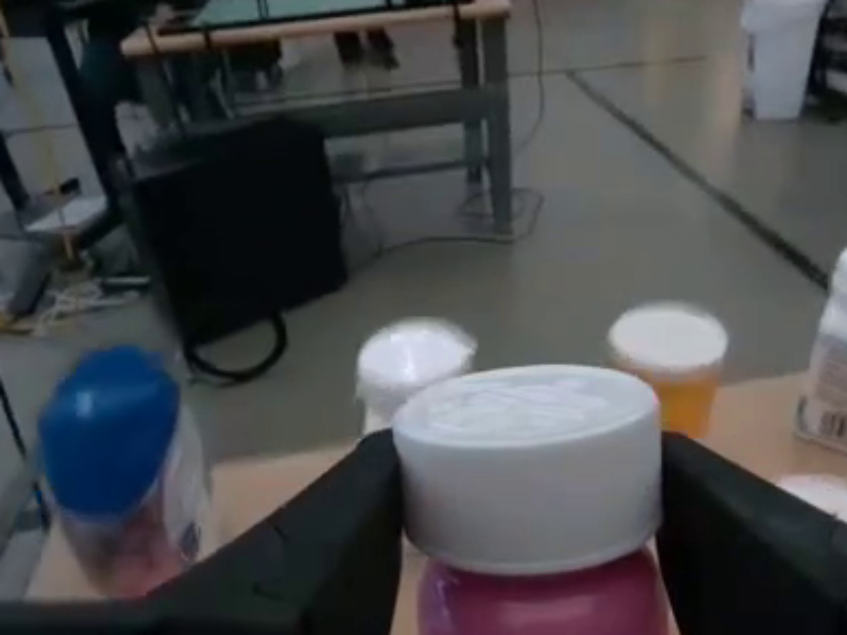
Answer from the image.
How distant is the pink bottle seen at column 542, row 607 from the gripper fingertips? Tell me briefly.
Straight-line range from the fingertips to the pink bottle seen at column 542, row 607: 1.1 inches.
